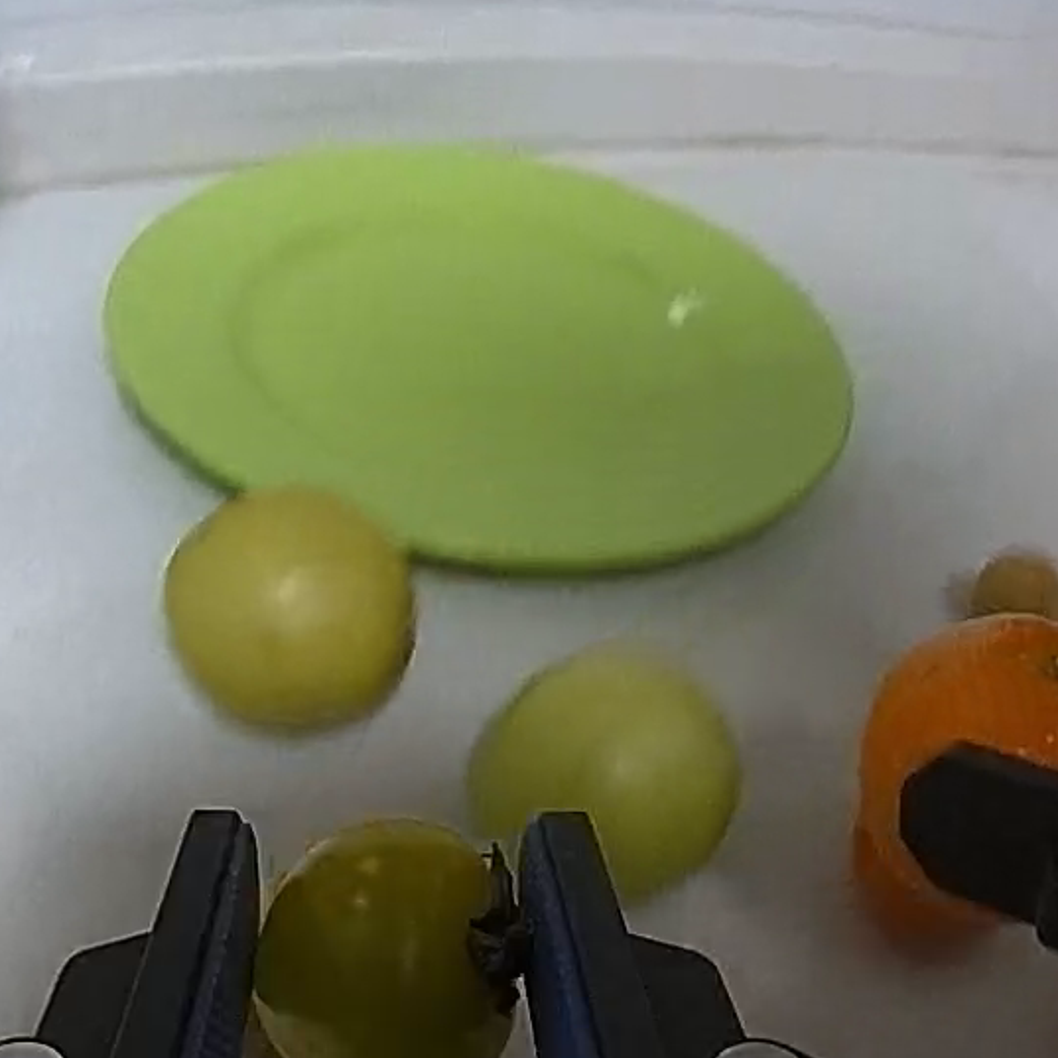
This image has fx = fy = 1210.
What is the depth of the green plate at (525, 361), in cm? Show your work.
Real size: about 21.6 cm
Opposite edges: (120, 263), (838, 453)
Size in the image = sqrt((838 - 120)^2 + (453 - 263)^2) = 743 px
Distance = focal length * real size / size in the image = 1210 * 21.6 / 743 = 35.2 cm
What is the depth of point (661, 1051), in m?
0.08
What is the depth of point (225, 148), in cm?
44.7
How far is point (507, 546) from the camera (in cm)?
27.5
